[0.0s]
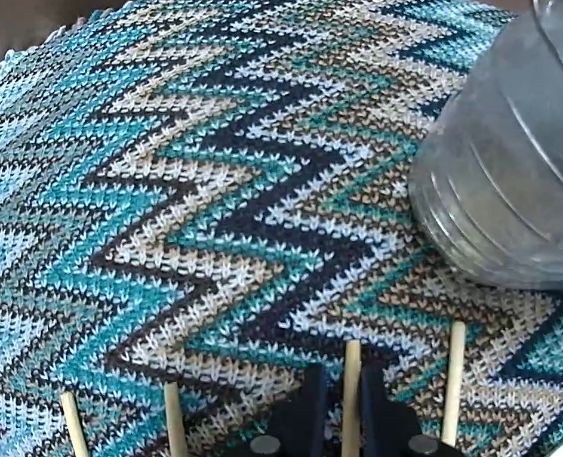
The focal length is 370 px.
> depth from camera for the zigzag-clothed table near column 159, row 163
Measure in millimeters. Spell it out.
One hundred fifty millimetres.
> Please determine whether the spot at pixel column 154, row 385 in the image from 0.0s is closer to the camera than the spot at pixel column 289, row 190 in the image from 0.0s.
Yes.
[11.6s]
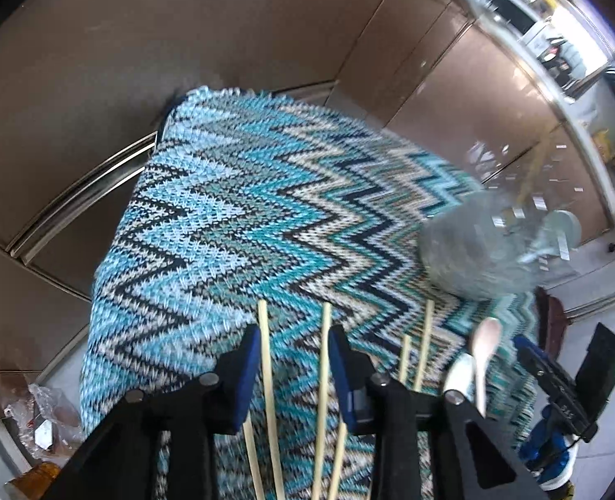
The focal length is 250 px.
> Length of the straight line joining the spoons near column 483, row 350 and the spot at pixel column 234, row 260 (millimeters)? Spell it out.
Two hundred sixty-six millimetres.
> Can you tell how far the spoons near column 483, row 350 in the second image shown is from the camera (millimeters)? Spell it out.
Two hundred eleven millimetres.
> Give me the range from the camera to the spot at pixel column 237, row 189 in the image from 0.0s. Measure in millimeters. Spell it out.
One hundred forty-four millimetres.
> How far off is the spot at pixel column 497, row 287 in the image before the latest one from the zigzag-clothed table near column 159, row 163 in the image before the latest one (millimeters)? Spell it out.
One hundred fifty-one millimetres.
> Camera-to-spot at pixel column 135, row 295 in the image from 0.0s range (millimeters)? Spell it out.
One hundred thirty millimetres.
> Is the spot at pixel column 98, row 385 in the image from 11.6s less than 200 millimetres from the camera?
Yes.
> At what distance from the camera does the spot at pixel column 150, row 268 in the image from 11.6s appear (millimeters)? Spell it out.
One hundred forty-eight millimetres.
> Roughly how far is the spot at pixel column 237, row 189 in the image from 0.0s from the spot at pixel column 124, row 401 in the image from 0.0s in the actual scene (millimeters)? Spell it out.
Ninety-two millimetres.
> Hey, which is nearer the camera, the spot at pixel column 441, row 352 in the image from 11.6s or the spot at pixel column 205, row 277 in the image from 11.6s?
The spot at pixel column 205, row 277 in the image from 11.6s.
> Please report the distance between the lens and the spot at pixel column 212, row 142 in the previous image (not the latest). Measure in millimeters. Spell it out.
One hundred fifty-two millimetres.
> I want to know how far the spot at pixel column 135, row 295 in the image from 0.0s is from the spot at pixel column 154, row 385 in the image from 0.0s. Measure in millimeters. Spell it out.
Thirty-four millimetres.
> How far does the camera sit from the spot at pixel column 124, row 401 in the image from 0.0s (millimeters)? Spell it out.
One hundred seventeen millimetres.
